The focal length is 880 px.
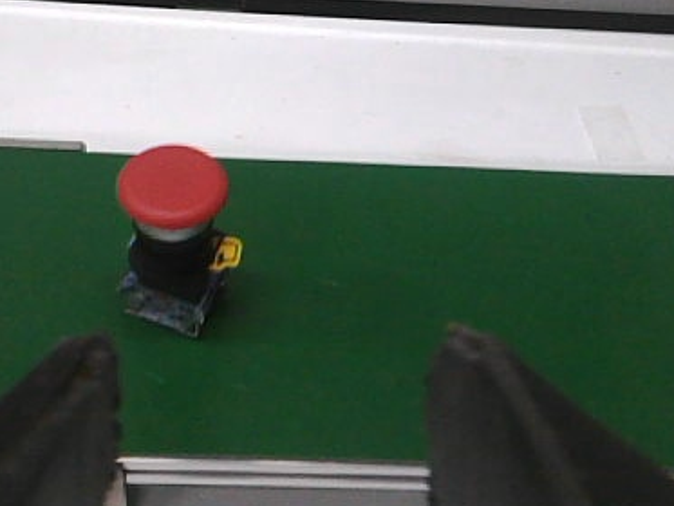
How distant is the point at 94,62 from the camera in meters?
0.53

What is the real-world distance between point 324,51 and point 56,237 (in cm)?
25.7

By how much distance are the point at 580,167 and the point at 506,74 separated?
83mm

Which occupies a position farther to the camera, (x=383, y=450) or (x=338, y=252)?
(x=338, y=252)

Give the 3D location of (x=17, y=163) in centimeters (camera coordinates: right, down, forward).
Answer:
(-14.5, -4.0, 39.1)

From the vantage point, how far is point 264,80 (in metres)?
0.54

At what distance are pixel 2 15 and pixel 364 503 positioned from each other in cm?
37.7

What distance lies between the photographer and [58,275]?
36.0cm

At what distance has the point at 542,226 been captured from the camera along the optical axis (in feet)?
1.33

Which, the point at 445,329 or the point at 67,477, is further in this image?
the point at 445,329

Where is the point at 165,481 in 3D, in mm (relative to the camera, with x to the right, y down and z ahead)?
(-63, 83, 327)

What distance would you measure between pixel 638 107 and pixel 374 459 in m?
0.34

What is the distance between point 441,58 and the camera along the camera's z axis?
1.888 ft

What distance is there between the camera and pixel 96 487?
103 mm

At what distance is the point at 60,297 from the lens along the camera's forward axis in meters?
0.35

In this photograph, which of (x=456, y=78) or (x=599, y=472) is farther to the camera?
(x=456, y=78)

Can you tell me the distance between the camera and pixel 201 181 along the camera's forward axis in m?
0.31

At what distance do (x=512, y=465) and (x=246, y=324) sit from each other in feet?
0.88

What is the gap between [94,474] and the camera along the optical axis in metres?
0.10

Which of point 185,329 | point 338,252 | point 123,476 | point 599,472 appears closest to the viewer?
point 599,472

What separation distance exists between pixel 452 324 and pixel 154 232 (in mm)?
130

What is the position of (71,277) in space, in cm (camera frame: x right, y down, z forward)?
(-10.9, 1.0, 36.0)

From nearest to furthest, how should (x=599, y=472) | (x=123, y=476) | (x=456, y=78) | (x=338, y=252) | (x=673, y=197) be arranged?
(x=599, y=472)
(x=123, y=476)
(x=338, y=252)
(x=673, y=197)
(x=456, y=78)
